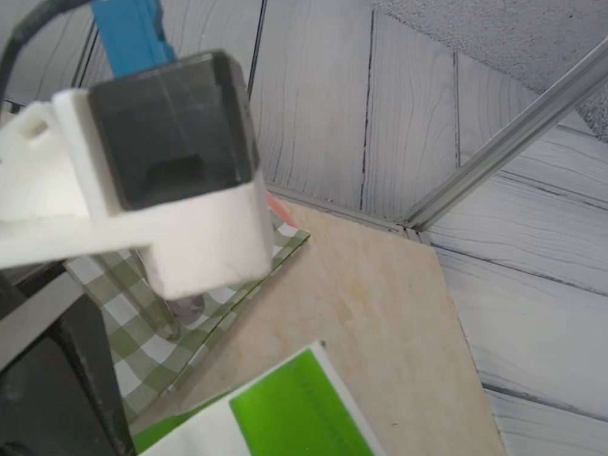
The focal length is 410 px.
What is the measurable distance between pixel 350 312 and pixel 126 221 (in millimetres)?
441

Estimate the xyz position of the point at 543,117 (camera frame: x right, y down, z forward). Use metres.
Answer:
(0.304, -0.132, 0.598)

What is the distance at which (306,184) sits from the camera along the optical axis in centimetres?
62.0

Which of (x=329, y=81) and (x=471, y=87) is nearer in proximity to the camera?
(x=329, y=81)

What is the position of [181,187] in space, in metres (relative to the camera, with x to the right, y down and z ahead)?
(-0.026, -0.008, 0.083)

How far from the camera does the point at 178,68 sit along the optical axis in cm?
7.8

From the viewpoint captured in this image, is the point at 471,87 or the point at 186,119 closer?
the point at 186,119

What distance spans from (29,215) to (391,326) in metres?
0.486

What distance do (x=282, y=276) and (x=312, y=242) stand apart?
79 mm

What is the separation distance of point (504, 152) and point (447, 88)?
0.444 ft

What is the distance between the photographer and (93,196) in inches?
3.11

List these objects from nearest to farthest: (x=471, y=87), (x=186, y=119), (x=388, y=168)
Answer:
1. (x=186, y=119)
2. (x=471, y=87)
3. (x=388, y=168)

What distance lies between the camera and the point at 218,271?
8.8 cm

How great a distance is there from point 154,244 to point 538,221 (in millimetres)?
623

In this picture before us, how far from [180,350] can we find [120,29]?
30.3cm

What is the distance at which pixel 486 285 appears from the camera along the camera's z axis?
0.633m

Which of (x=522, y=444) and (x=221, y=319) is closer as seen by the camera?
(x=221, y=319)

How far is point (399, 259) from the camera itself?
0.618m

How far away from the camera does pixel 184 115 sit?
0.261 feet

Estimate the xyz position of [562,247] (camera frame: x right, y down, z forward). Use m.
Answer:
(0.321, 0.025, 0.576)

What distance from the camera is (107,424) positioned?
4.44 inches

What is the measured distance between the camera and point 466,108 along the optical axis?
0.583 metres

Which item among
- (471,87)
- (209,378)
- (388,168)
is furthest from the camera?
(388,168)
